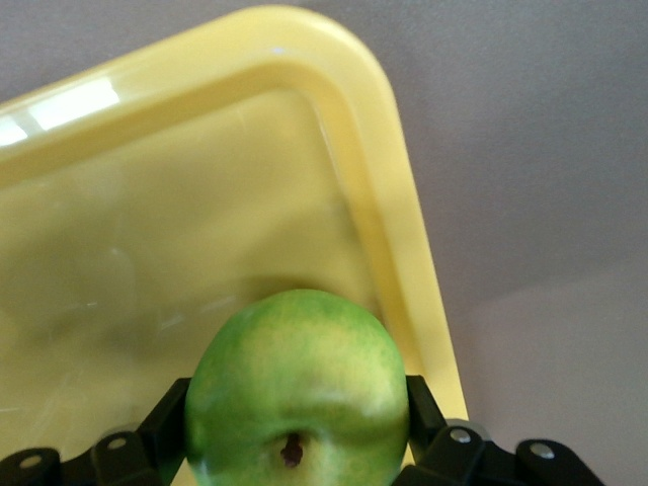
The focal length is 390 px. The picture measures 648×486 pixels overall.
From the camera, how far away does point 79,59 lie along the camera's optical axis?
13.5 centimetres

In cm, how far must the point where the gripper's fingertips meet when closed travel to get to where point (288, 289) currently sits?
4.2

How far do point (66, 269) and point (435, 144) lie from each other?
16.3cm

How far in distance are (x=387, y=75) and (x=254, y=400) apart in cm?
11.9

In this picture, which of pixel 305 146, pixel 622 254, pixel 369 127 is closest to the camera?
pixel 369 127

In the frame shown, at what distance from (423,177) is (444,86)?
1.38 inches

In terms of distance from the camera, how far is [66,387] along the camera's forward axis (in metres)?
0.198

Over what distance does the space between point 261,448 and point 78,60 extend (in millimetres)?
144

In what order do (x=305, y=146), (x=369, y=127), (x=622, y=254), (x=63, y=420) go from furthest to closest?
1. (x=63, y=420)
2. (x=622, y=254)
3. (x=305, y=146)
4. (x=369, y=127)

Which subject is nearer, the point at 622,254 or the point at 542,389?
the point at 622,254

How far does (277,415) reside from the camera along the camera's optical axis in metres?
0.116

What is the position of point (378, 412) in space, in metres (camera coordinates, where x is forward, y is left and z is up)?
(0.121, -0.016, -0.052)

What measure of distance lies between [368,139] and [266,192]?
0.051 metres

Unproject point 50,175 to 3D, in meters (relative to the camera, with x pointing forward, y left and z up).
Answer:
(0.147, 0.104, 0.026)

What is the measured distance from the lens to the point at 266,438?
11.9 centimetres

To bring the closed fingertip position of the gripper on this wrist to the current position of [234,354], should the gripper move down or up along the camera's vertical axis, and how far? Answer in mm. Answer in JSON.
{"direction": "up", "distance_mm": 25}

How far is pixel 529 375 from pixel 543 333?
3.0cm

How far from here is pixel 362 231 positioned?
15.6cm

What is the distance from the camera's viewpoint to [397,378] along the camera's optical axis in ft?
0.431

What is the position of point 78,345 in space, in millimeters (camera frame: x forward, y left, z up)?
(186, 119, -48)

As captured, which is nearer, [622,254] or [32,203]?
[32,203]

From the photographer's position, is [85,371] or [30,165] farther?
[85,371]

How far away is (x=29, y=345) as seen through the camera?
0.184m

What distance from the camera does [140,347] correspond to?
0.189 metres

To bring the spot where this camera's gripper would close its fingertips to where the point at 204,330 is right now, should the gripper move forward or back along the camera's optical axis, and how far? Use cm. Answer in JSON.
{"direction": "forward", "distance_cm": 2.2}

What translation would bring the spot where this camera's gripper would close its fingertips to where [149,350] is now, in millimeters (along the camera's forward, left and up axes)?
(26, 76, 8)

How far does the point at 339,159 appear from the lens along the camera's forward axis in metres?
0.144
